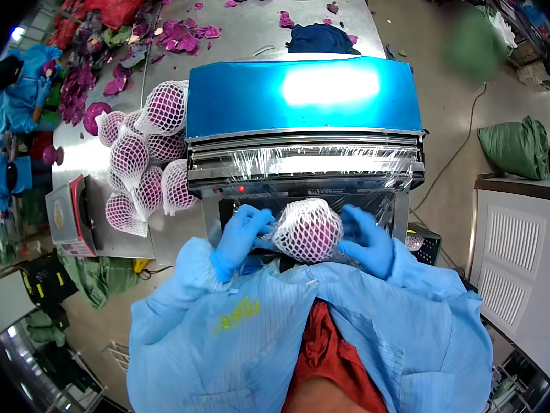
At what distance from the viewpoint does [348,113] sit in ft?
1.169

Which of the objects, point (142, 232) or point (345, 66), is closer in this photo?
point (345, 66)

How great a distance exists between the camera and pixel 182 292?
0.985 feet

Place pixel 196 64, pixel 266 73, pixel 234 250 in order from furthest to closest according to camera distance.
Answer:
pixel 196 64
pixel 266 73
pixel 234 250

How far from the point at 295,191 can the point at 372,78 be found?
0.291 metres

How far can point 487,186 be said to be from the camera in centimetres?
99.5

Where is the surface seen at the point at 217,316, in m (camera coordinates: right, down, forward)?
(-0.081, 0.151, 0.257)

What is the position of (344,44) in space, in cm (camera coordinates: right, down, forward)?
(18.9, -46.1, 44.4)

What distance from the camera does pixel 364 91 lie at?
13.52 inches

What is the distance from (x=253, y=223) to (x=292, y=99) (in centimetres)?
23.8

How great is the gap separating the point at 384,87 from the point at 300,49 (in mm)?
271

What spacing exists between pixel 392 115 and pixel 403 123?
0.030 meters

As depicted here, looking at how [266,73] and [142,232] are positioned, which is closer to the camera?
[266,73]

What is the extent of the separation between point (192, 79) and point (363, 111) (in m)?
0.358

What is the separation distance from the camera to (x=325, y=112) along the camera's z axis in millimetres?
361

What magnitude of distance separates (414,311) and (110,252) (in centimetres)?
90.3

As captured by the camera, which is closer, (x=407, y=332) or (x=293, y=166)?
(x=407, y=332)

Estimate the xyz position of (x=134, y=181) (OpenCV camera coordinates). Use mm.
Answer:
(-355, -64, 447)

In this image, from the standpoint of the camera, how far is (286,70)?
1.158ft

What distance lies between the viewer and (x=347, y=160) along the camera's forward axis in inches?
14.38

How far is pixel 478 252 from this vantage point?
1036 millimetres

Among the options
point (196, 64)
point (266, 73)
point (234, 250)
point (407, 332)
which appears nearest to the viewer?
point (407, 332)

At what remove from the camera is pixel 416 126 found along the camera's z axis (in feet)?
1.121
